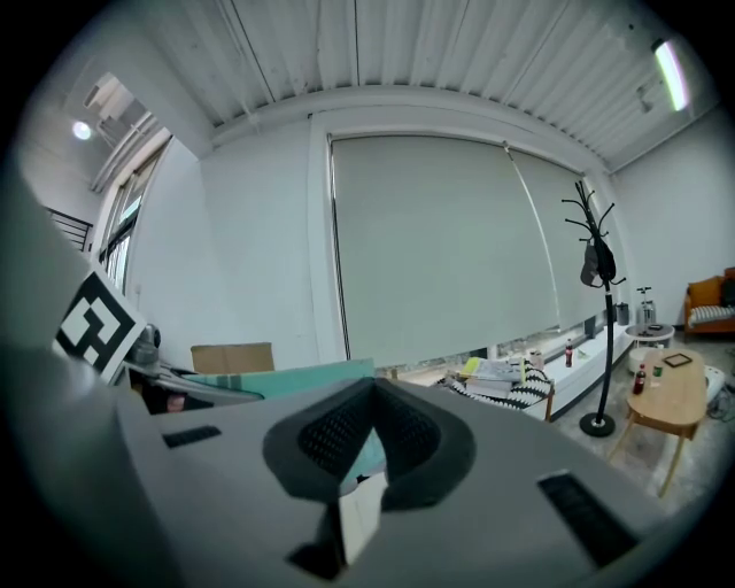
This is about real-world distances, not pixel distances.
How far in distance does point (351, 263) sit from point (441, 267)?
591mm

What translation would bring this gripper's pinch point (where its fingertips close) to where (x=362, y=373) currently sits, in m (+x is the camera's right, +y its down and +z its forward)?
(-0.006, 0.062, 0.130)

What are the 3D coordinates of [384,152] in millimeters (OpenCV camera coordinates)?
(104, -1158, 1179)

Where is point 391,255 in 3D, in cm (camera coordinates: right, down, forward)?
(12.7, -25.0, 110.1)

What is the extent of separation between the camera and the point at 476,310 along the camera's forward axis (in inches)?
42.48

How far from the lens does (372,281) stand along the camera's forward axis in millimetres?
1085

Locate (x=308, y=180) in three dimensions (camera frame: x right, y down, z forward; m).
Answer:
(-0.395, -0.711, 0.939)

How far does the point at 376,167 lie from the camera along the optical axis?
116.3 cm

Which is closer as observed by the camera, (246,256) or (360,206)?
(246,256)

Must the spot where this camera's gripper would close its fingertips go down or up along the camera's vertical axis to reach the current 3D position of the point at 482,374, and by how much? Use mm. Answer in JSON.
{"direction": "down", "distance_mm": 287}

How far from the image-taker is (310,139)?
0.983 m

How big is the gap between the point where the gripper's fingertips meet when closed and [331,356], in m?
0.806

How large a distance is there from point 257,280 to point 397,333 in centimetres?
90.2

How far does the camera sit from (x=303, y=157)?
99.0 cm

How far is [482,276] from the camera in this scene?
1.100 m

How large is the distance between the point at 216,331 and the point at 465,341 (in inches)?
63.71

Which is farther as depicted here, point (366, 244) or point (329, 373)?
point (366, 244)

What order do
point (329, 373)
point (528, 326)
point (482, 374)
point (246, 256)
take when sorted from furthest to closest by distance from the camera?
point (528, 326) → point (246, 256) → point (482, 374) → point (329, 373)

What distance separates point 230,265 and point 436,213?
4.707 feet

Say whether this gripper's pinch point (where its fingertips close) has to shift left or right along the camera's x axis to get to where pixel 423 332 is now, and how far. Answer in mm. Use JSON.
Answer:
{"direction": "right", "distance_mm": 336}

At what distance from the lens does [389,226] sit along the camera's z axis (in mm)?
1118

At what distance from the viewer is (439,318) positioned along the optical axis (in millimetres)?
1071

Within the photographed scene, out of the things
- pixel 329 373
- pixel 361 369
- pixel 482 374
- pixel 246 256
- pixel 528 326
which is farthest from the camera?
pixel 528 326

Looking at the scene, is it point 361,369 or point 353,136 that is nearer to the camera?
point 361,369

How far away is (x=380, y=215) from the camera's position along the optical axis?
3.691 ft

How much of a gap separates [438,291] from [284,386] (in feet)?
3.519

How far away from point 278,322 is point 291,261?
0.347 metres
